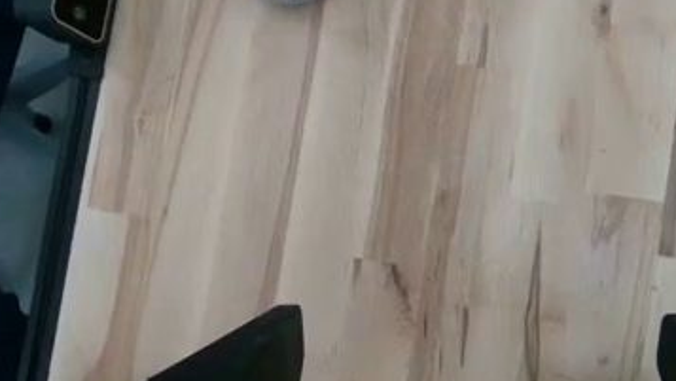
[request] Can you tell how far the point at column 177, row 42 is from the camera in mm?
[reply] 423
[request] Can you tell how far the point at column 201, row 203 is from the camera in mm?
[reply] 406
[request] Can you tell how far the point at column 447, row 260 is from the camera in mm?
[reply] 363
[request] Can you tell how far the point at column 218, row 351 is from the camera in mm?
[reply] 86
